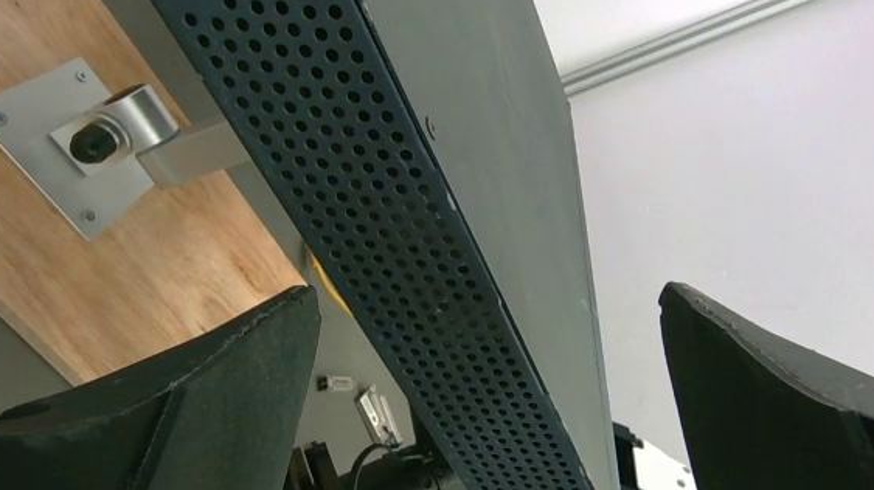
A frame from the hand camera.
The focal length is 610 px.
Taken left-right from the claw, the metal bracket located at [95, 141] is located 243 mm left.
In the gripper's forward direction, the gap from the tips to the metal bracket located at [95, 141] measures 193 mm.
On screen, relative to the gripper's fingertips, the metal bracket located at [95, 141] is higher.
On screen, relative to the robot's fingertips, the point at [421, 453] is lower.
